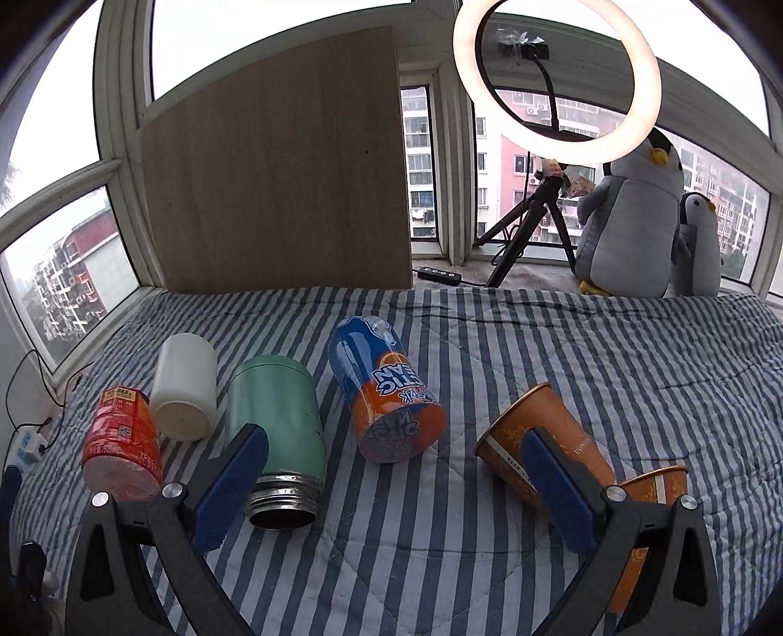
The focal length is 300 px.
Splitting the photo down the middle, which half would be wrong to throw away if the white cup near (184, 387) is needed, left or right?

left

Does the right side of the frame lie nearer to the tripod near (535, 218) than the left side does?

yes

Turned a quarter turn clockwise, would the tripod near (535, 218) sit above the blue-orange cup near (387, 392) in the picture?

no

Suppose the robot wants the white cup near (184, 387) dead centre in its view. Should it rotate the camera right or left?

left

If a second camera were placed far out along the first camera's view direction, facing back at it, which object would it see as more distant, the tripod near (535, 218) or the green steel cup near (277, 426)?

the green steel cup

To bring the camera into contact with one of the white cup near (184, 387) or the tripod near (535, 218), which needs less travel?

the white cup

